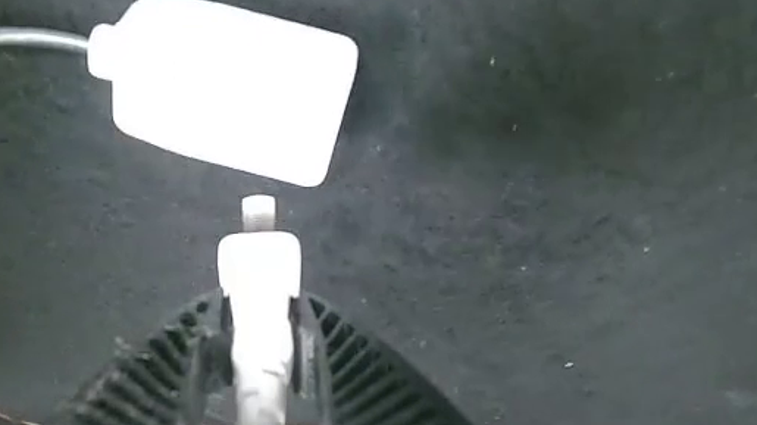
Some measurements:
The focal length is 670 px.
Give your best guess for how wide the white plug @ 222,86 is. Use cm. -> Probably around 3.3 centimeters.
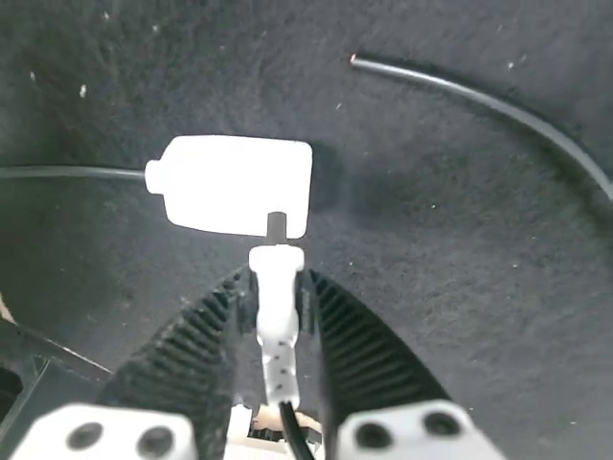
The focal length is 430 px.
Give your best guess for how wide the white rectangular outlet socket block @ 222,184 is. Use cm. -> Probably around 3.0 centimeters.
